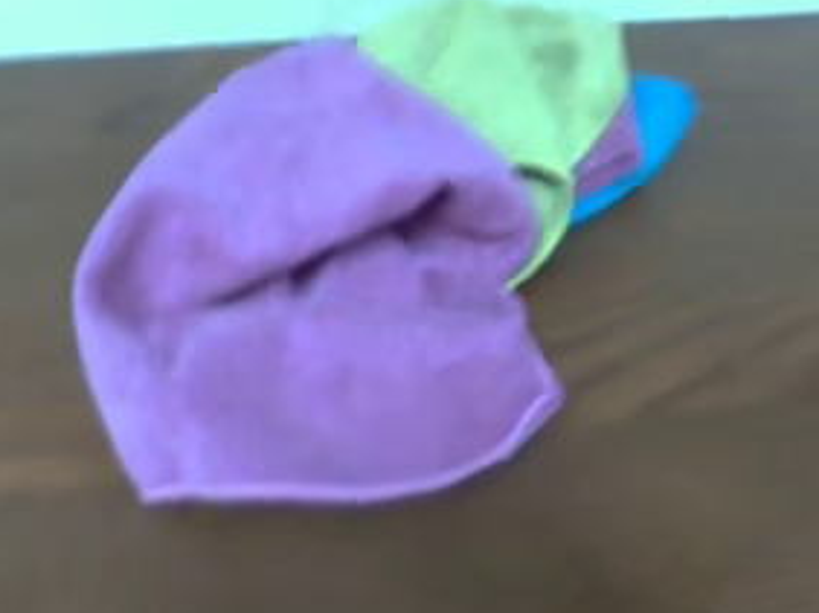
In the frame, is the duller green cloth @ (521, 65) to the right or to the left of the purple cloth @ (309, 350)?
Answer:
Right.
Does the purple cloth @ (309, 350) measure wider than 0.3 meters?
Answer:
No.
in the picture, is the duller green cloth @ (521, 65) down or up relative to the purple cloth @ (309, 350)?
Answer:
Up.
